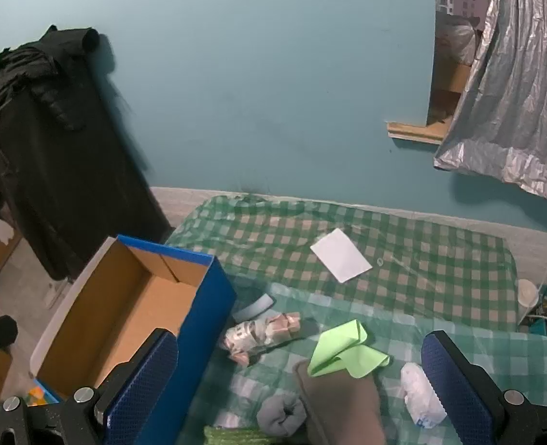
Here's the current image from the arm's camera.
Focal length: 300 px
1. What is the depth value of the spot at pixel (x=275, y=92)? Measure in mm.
787
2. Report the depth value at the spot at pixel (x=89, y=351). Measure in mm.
426
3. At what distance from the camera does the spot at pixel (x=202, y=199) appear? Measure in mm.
1244
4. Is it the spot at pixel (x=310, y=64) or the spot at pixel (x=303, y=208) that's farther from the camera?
spot at pixel (x=303, y=208)
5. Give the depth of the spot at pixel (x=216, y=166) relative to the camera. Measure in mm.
1080
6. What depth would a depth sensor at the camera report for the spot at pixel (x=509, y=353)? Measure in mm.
316
